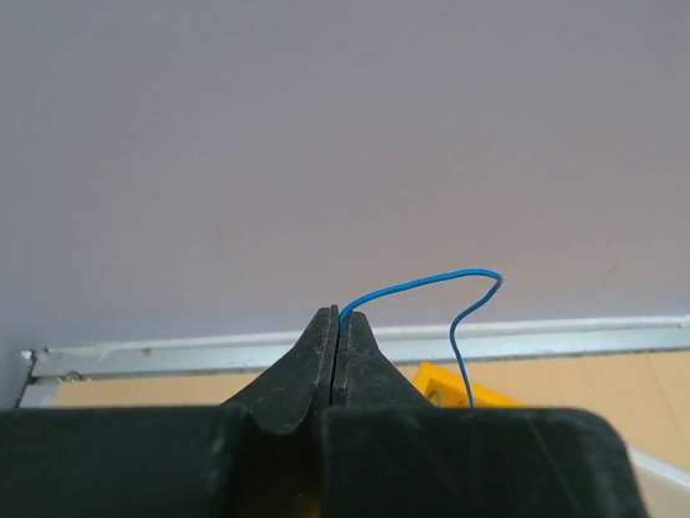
Euclidean point 402,151–point 454,351 (cm): 20.7
point 522,354/point 459,402 closer to camera: point 459,402
closer one (point 454,351, point 402,151): point 402,151
range to point 421,72 (cm): 22.9
point 465,12 vs point 592,388 nearer: point 465,12
point 459,402 to point 522,354 straight line (cm): 13.2
